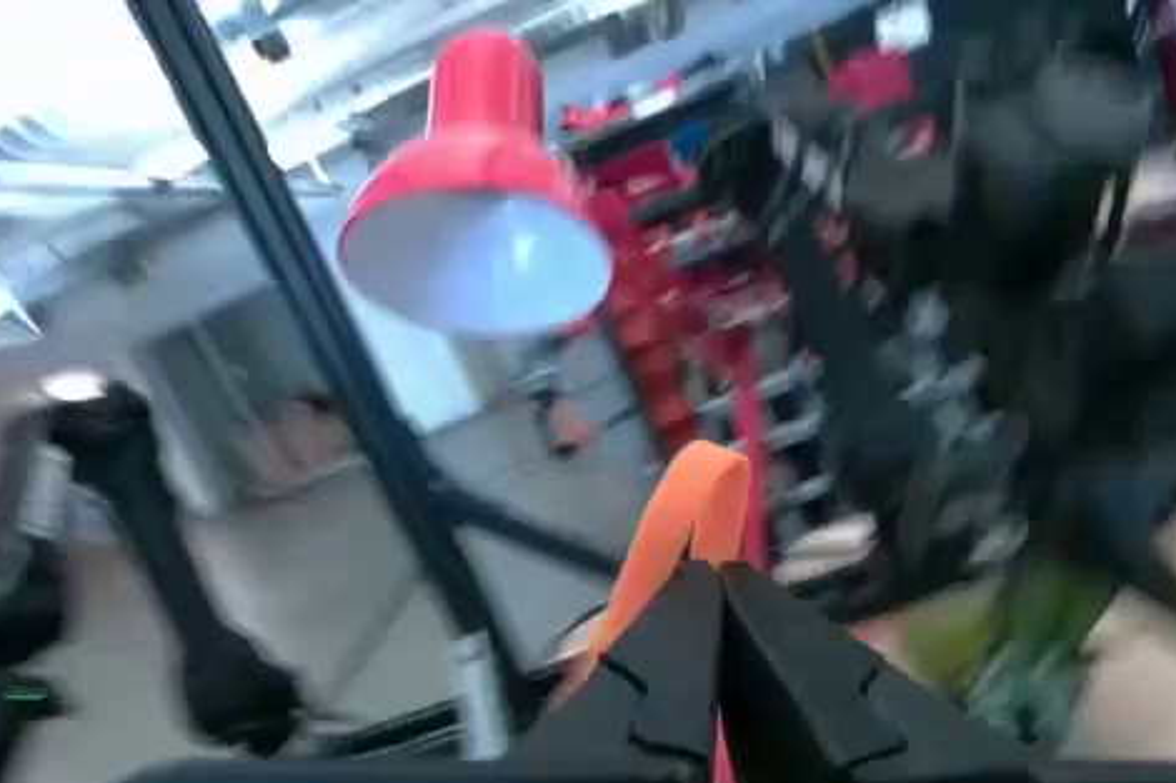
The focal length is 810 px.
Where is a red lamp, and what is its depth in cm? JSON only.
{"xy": [474, 248], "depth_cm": 36.8}
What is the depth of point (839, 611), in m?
0.663
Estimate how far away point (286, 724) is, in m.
0.739
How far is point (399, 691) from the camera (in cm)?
289.1
